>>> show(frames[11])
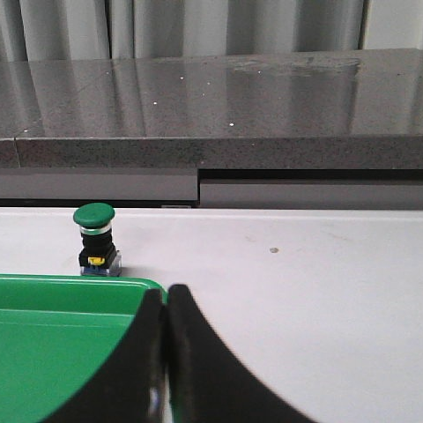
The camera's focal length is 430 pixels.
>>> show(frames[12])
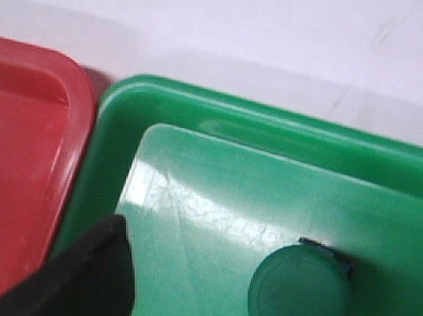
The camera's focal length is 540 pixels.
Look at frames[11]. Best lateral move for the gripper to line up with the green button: left.
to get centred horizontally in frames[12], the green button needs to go left.
